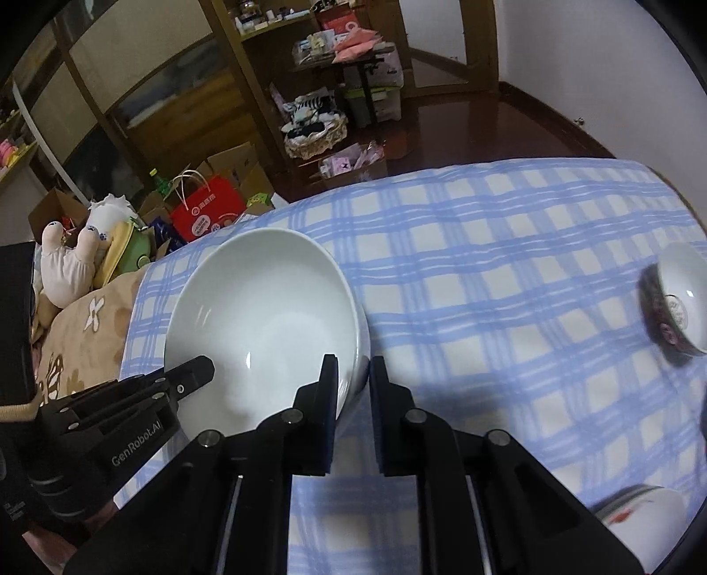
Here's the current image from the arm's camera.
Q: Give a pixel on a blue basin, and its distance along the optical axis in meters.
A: Not in frame
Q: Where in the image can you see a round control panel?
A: No round control panel in this image
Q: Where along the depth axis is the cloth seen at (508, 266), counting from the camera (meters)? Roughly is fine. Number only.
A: 0.20
